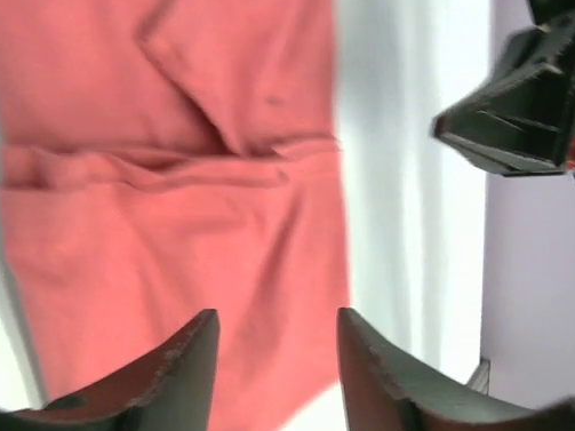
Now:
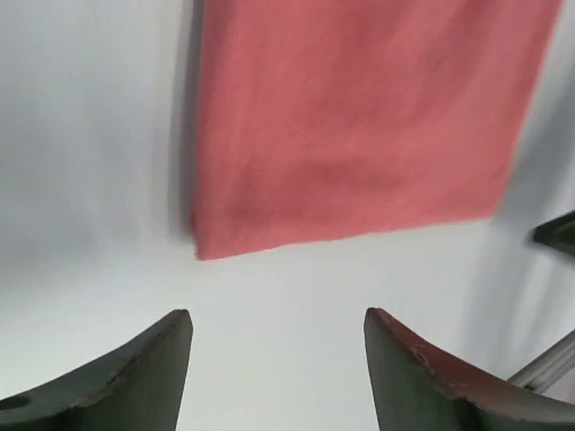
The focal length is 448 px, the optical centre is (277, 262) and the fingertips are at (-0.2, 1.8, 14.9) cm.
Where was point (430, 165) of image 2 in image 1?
[272, 394]
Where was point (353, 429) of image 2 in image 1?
out of view
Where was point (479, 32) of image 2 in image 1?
[279, 301]
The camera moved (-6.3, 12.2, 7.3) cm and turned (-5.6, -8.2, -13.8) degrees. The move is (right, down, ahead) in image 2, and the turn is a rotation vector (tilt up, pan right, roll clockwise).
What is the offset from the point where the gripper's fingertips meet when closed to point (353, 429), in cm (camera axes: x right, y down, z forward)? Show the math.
Match in image 1: out of view, so can't triangulate
Depth ≈ 33.2 cm
Right of the camera = (x - centre x) * depth / focal length = (353 - 277) * 33.2 / 448 = 5.6 cm
Down from the camera = (y - centre y) * depth / focal length = (429 - 262) * 33.2 / 448 = 12.4 cm
Offset = (right, down, depth) - fingertips = (5.6, 12.4, 33.2) - (-0.2, 1.8, 14.9) = (5.8, 10.6, 18.3) cm
Between the fingers? no
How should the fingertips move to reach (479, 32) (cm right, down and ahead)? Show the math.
Match in image 1: (279, 301)
Lens distortion: small
Without the rotation = (279, 301) rotated by (5.6, 8.2, 13.8) degrees = (339, 265)
Shift in y = 265 - 32 = 233 px
Pixels from centre = 265 - 262 = 3 px
Depth = (focal length * move down - pixels from centre * move ahead) / shift = (448 * 12.2 - 3 * 7.3) / 233 = (5465.6 - 21.9) / 233 = 5443.7 / 233 = 23.4 cm
Right of the camera ≈ 10.7 cm
Down from the camera ≈ -12.1 cm
Offset = (right, down, depth) - fingertips = (10.7, -12.1, 23.4) - (-0.2, 1.8, 14.9) = (10.9, -13.9, 8.5) cm
Between the fingers? no
